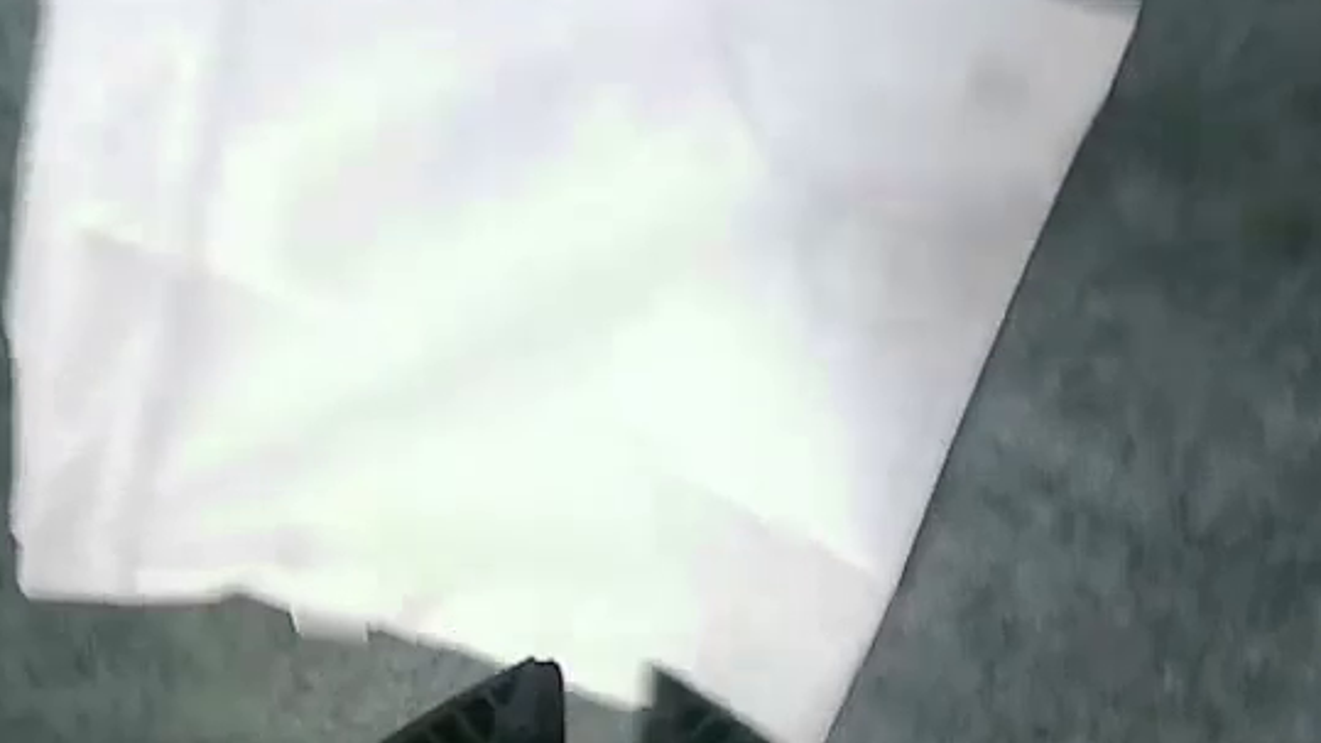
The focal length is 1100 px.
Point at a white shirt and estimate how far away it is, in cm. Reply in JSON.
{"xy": [537, 317], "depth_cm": 21.6}
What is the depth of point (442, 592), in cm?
23.5
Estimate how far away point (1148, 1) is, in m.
0.197
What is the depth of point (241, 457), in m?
0.226
